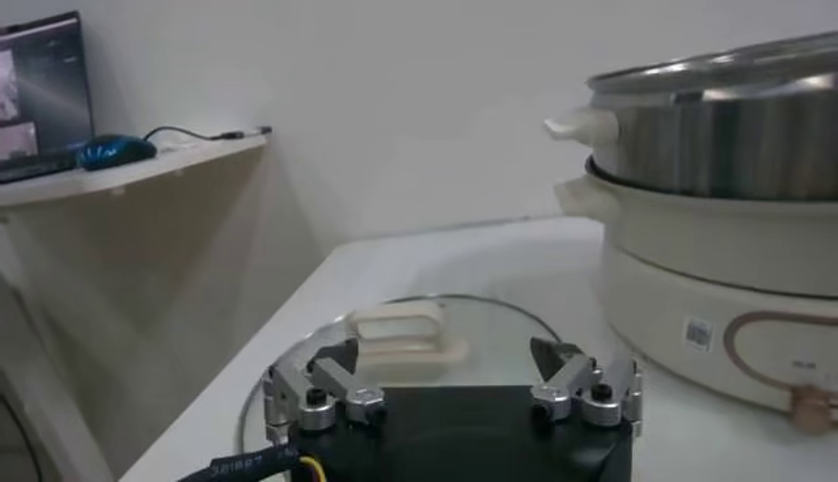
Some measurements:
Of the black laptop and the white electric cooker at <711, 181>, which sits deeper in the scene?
The black laptop.
